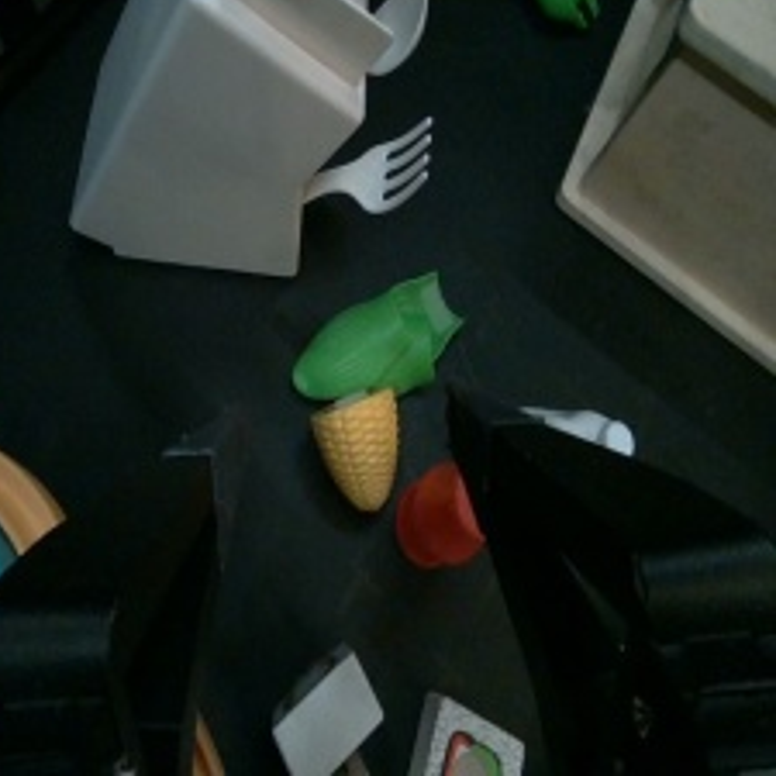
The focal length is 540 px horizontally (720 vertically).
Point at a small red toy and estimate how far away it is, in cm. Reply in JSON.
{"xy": [436, 515], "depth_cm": 19.6}
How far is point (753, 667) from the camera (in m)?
0.07
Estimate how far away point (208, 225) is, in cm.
23.6
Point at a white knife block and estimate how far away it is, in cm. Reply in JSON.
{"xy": [239, 67], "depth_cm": 16.5}
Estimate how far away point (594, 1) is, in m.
0.32
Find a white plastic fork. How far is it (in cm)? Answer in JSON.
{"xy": [374, 163], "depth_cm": 21.0}
